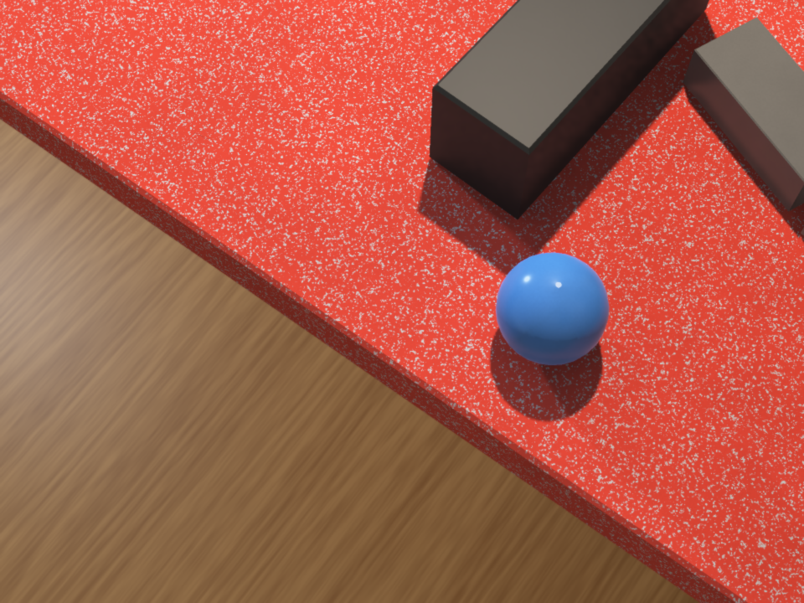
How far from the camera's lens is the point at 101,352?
59.49 inches

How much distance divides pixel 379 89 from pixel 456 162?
5.5 cm

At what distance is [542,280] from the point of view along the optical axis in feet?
1.577

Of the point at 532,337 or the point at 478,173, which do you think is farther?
the point at 478,173

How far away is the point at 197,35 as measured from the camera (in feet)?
1.888

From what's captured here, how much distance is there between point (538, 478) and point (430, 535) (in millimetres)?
936

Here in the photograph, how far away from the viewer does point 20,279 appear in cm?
154.9

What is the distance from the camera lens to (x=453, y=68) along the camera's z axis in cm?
50.4

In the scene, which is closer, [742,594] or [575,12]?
[742,594]

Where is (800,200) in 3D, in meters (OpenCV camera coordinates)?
(0.163, -0.041, 0.536)

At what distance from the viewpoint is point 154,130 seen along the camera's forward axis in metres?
0.555

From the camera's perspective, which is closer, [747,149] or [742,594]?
[742,594]

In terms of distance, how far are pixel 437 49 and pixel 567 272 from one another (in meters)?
0.142

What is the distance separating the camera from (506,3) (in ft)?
1.914

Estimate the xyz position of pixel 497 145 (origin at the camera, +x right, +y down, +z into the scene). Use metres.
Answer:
(0.036, -0.060, 0.501)

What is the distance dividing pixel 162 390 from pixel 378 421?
0.249m

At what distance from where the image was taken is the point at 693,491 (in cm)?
49.1

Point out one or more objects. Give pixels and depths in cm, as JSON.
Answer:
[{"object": "ball", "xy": [552, 308], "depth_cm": 47.7}]
